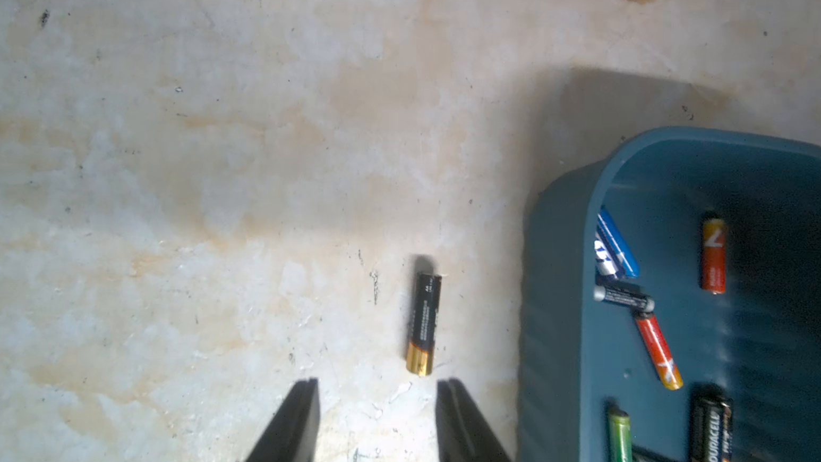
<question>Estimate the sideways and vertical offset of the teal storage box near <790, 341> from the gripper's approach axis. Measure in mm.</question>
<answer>right by 230, down by 73</answer>
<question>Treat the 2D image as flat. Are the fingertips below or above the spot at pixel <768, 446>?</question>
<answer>Above.</answer>
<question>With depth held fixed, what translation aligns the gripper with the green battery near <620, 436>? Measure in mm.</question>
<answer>right by 134, down by 118</answer>
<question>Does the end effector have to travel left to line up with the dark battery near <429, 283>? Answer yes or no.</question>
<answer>No.</answer>
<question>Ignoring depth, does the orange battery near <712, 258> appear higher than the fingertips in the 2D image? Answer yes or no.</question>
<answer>Yes.</answer>
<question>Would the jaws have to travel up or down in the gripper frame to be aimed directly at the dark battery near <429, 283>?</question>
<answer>down</answer>
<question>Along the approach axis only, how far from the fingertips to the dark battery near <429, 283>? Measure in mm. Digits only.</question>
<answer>86</answer>
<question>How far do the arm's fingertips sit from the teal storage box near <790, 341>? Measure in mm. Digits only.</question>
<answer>255</answer>
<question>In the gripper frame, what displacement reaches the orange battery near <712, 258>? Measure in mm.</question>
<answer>right by 204, down by 45, forward by 119</answer>
